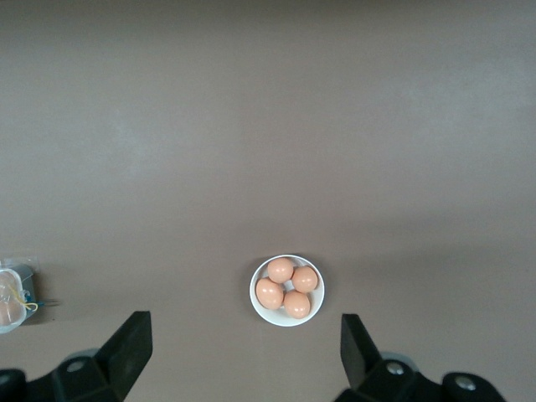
Query: how far ahead of the gripper tips is the bowl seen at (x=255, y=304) along its axis
Measure in m.
Result: Approximately 0.345 meters.
